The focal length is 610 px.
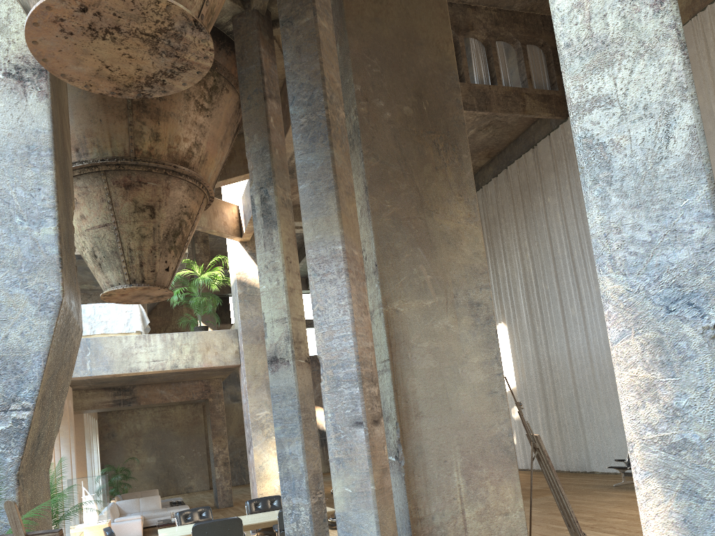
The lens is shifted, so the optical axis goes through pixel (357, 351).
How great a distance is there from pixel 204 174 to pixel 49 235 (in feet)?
10.9

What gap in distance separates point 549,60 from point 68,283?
14.6 metres

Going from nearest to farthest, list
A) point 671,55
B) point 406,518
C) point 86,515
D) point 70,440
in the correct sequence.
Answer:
point 671,55
point 406,518
point 70,440
point 86,515

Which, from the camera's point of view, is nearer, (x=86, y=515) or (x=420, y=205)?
(x=420, y=205)

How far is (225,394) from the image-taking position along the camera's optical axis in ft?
91.8

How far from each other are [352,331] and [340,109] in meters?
1.77

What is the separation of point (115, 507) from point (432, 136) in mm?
13043

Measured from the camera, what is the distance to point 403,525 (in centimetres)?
510

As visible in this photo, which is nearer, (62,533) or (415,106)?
(62,533)

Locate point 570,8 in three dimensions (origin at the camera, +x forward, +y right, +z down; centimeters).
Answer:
(182, 63, -102)

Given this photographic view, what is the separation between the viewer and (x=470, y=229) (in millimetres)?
5634

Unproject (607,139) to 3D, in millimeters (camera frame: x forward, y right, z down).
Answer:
(1749, 711, -604)

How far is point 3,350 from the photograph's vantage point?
405 cm

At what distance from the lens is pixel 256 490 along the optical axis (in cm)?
1136

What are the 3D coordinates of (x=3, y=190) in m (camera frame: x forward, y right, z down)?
(4.21, -2.43, -1.10)

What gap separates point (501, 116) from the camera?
16.0 metres

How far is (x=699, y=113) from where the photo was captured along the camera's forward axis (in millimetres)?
1665

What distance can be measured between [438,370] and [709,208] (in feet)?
12.2

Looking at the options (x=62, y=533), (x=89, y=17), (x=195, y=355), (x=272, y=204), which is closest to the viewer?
(x=62, y=533)

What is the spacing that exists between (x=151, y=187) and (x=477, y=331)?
392cm

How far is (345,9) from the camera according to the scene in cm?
558

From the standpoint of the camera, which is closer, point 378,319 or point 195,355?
point 378,319

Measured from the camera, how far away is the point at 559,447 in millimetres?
16261
